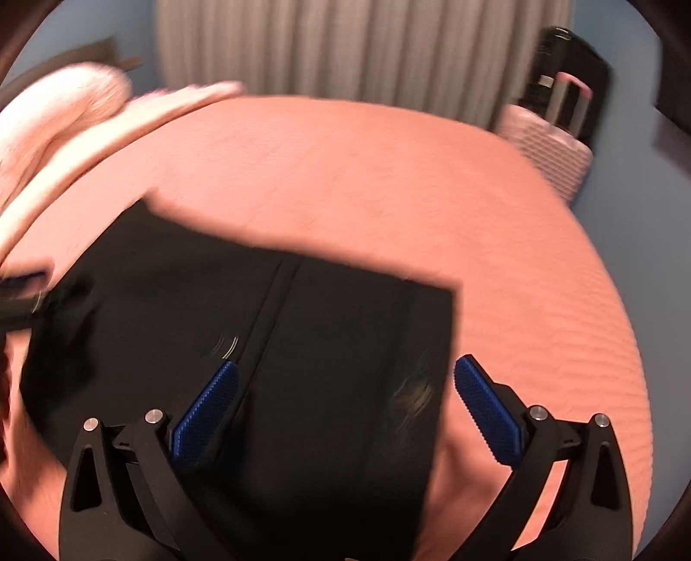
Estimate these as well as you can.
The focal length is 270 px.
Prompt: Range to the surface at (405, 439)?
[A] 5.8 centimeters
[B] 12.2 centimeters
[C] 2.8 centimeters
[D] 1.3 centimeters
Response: [B] 12.2 centimeters

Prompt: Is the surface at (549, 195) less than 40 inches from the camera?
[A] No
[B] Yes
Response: [B] Yes

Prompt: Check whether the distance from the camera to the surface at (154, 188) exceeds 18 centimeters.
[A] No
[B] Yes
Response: [B] Yes

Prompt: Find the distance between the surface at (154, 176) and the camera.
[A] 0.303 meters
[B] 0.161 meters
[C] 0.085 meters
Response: [A] 0.303 meters

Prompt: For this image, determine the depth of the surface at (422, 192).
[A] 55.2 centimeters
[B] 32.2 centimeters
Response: [B] 32.2 centimeters

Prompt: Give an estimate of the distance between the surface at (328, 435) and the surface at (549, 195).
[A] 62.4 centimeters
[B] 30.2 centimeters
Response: [A] 62.4 centimeters

